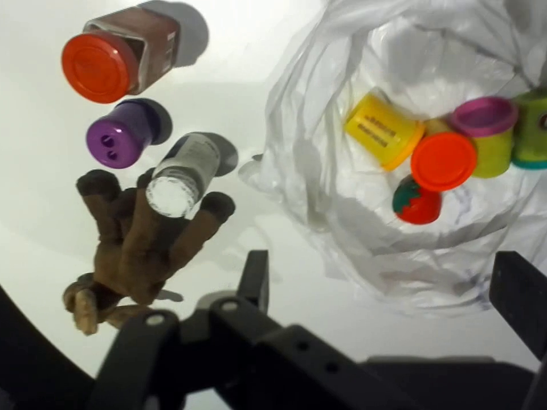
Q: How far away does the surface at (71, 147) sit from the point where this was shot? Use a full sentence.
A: The surface at (71, 147) has a depth from the camera of 435 millimeters.
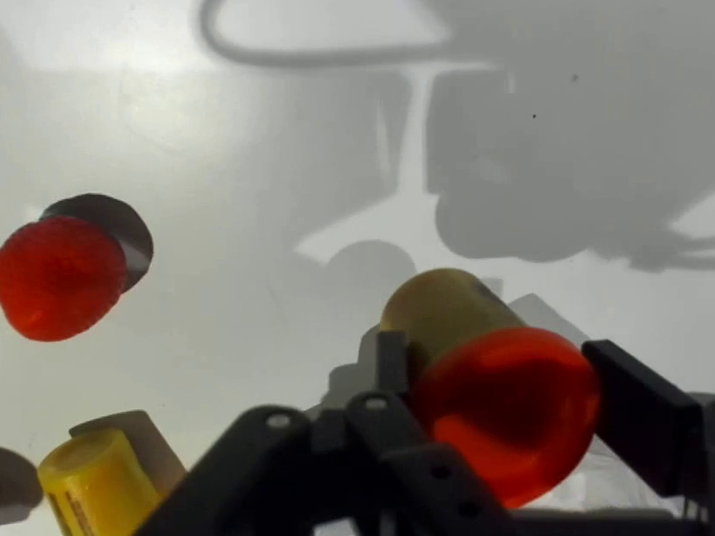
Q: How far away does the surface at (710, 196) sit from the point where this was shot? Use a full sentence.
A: The surface at (710, 196) has a depth from the camera of 250 millimeters.
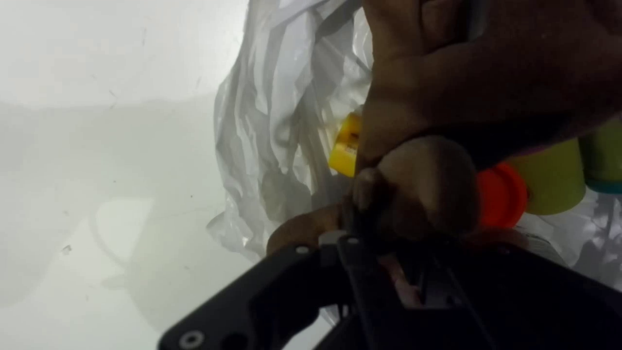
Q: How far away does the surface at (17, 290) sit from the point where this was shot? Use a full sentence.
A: The surface at (17, 290) has a depth from the camera of 372 millimeters.
